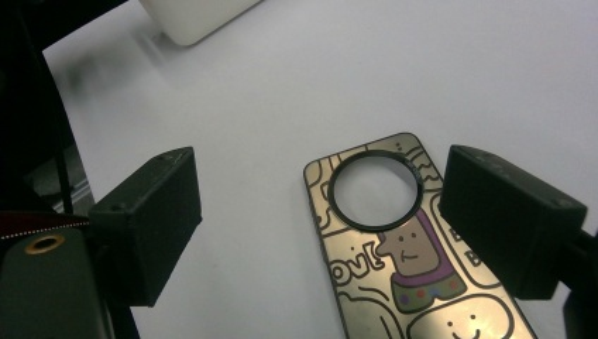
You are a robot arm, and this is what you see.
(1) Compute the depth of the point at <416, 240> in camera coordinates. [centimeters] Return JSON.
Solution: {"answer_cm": 16.0}
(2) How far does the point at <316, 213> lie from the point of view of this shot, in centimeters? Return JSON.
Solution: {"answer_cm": 18.4}
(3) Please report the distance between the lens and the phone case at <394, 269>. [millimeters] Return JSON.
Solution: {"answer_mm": 155}
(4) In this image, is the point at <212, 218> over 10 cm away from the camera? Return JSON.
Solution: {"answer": true}
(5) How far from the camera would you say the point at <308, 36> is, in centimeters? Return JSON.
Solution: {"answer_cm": 30.9}
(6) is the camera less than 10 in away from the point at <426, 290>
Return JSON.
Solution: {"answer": true}
